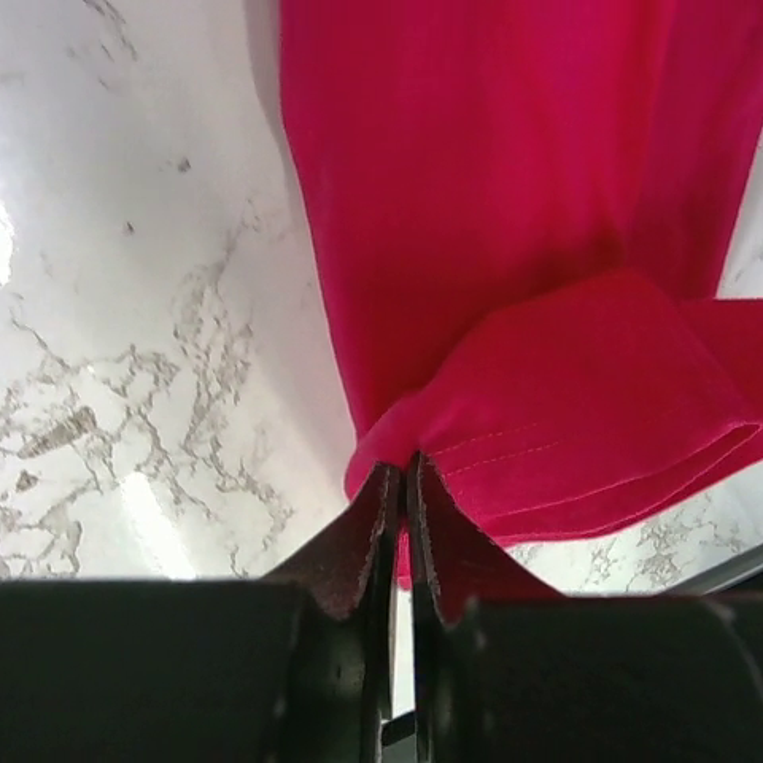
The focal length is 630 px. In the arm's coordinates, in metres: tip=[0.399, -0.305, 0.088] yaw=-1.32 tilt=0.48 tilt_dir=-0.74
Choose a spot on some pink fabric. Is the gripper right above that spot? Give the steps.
Pink fabric: pixel (522, 170)
Going straight down, the gripper lands at: (327, 340)
Error right in the picture ≈ 0.062 m
Error up in the picture ≈ 0.046 m
Picture right, in the arm's axes = (cos(yaw), sin(yaw)) = (cos(-1.32), sin(-1.32)) = (0.248, -0.969)
Picture up, in the arm's axes = (-sin(yaw), cos(yaw)) = (0.969, 0.248)
Move = error right × picture right + error up × picture up = 0.062 × (0.248, -0.969) + 0.046 × (0.969, 0.248) = (0.060, -0.049) m
Goal = tip + move = (0.399, -0.305) + (0.060, -0.049) = (0.459, -0.354) m
Distance to move = √(0.060² + (-0.049)²) = 0.077 m
Lined up (within 0.02 m)? 0.077 ≥ 0.02, so no
